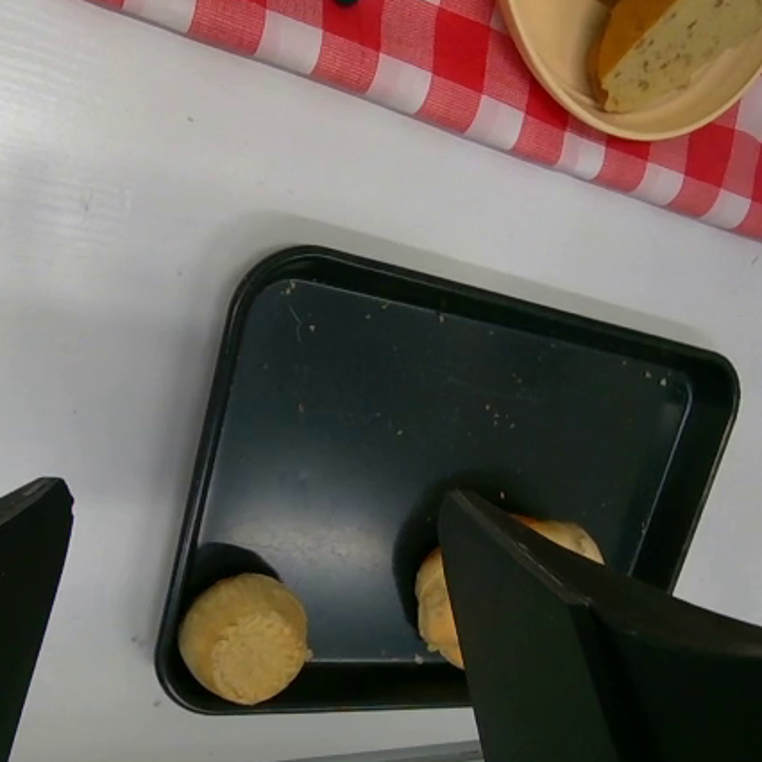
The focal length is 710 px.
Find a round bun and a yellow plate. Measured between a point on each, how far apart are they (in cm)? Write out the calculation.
Round bun: pixel (245, 628), depth ≈ 33.5 cm
Yellow plate: pixel (555, 20), depth ≈ 33.5 cm
Gap in the image plane ≈ 32.8 cm
Depth gap = 33.5 − 33.5 = 0.0 cm
Straight-line distance = √(gap in the image plane² + depth gap²) = √(32.8² + 0.0²) = 32.8 cm
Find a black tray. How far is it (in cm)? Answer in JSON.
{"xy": [376, 387], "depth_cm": 36.8}
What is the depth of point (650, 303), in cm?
41.9
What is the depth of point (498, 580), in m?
0.113
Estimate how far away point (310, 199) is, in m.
0.328
